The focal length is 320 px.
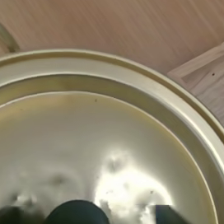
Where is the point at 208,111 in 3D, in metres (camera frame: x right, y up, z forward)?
(0.047, 0.000, 0.155)

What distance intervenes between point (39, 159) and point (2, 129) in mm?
22

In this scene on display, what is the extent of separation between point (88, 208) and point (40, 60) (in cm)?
7.5

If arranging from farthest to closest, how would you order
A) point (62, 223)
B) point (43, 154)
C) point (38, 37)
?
point (38, 37), point (43, 154), point (62, 223)

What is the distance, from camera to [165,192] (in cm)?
13.9

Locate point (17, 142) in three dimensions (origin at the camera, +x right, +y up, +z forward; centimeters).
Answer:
(-4.1, -1.4, 14.1)

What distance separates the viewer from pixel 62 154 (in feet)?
0.458

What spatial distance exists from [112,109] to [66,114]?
0.022 meters

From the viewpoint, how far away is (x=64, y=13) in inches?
9.82

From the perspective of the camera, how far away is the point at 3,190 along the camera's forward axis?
5.14 inches

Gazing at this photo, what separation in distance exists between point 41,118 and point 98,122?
1.02 inches

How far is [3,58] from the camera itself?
0.479 feet

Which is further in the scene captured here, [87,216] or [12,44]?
[12,44]

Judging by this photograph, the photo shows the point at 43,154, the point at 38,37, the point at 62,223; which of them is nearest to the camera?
the point at 62,223

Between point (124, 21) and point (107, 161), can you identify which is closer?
point (107, 161)

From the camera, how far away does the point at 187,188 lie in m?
0.143

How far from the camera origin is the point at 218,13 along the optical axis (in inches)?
10.67

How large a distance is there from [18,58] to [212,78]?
5.80 inches

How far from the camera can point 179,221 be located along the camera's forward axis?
0.095 meters

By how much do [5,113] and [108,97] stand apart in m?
0.048

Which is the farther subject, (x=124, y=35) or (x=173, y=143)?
(x=124, y=35)

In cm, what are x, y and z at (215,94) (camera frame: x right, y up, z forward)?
(7.6, 1.3, 23.4)

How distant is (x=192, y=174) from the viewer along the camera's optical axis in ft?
0.483
